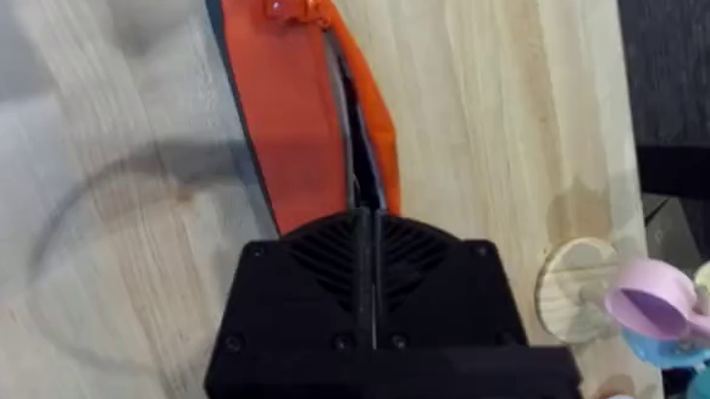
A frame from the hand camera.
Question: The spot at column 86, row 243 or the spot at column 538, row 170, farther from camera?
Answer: the spot at column 538, row 170

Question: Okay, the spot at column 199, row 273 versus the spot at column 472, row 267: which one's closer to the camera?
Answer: the spot at column 472, row 267

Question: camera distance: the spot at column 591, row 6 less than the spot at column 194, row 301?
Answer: nope

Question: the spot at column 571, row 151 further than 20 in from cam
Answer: nope

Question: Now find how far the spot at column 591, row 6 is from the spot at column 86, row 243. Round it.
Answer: 17 in

